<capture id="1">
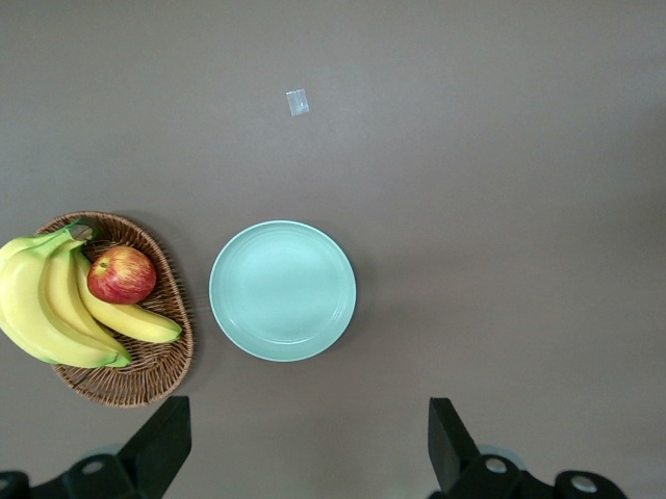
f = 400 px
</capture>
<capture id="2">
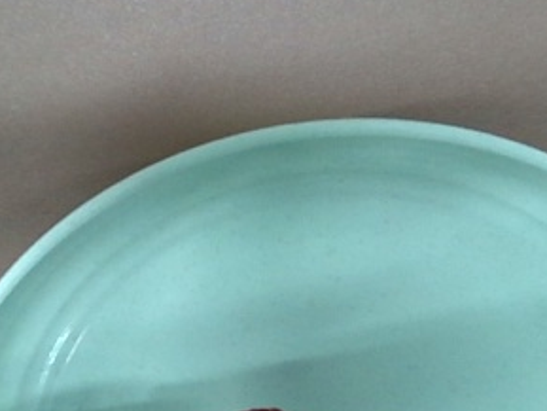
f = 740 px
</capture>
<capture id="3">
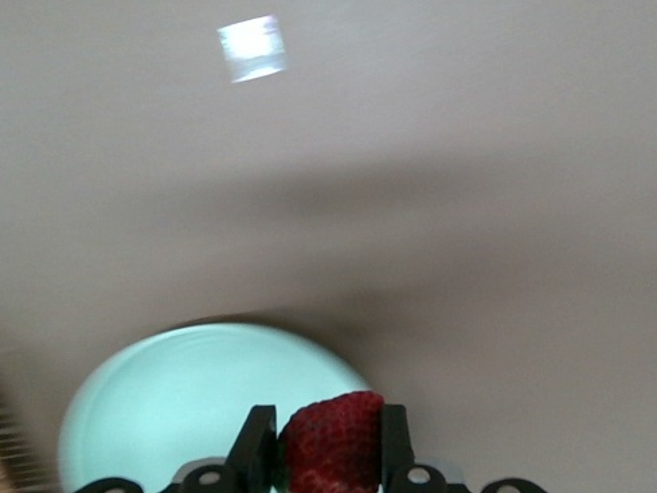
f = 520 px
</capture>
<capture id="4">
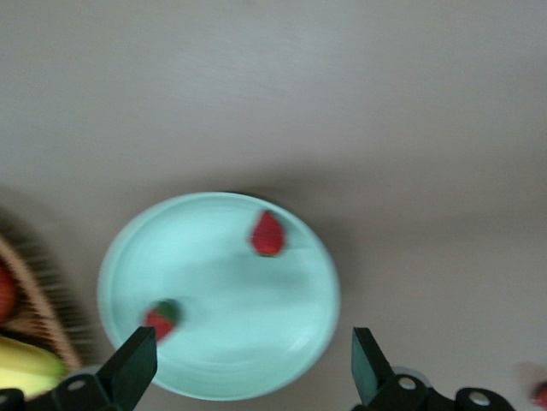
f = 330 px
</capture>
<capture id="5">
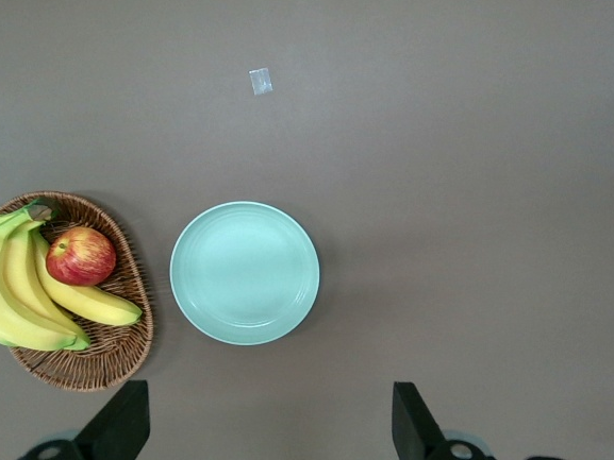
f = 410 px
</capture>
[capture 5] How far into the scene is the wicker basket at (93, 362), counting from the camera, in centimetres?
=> Seen from the camera, the wicker basket at (93, 362) lies at a depth of 57.2 centimeters.
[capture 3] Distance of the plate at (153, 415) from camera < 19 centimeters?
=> no
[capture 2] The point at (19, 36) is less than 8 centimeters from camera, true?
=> no
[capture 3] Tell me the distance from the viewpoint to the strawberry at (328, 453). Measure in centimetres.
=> The strawberry at (328, 453) is at a depth of 13.8 centimeters.
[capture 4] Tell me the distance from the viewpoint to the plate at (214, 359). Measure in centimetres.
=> Seen from the camera, the plate at (214, 359) lies at a depth of 31.6 centimeters.
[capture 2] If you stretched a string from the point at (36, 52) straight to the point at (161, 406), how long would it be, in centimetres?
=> Measured in 3D, the distance from the point at (36, 52) to the point at (161, 406) is 9.0 centimeters.
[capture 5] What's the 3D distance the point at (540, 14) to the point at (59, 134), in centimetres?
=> The 3D distance between the point at (540, 14) and the point at (59, 134) comes to 63.1 centimeters.
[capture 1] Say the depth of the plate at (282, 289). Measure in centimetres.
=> The range from the camera to the plate at (282, 289) is 56.3 centimeters.
